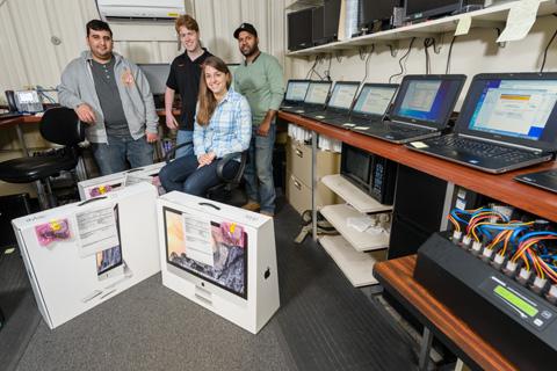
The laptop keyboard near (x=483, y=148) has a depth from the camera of 4 ft.
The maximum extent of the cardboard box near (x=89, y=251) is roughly 2 ft.
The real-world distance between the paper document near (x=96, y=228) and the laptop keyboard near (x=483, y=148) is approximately 6 ft.
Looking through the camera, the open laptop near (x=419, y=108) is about 5 ft away.
